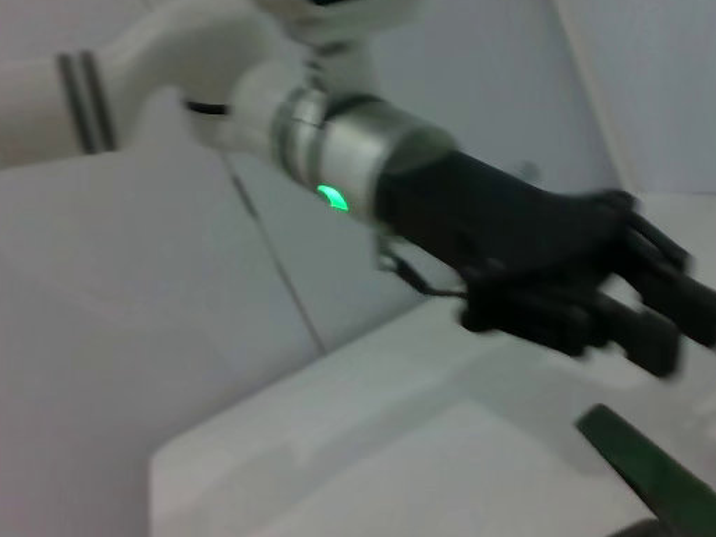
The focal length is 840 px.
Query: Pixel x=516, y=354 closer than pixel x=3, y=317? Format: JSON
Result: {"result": true}
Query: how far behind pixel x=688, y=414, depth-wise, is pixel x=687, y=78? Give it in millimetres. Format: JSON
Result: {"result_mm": 263}
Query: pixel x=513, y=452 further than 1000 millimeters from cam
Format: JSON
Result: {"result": false}
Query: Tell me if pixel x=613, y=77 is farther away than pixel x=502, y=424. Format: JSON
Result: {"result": true}
